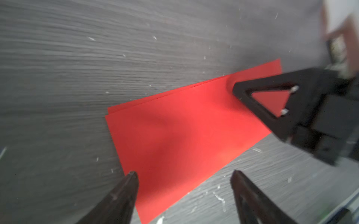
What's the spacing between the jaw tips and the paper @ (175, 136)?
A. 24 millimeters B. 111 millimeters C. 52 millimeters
C.
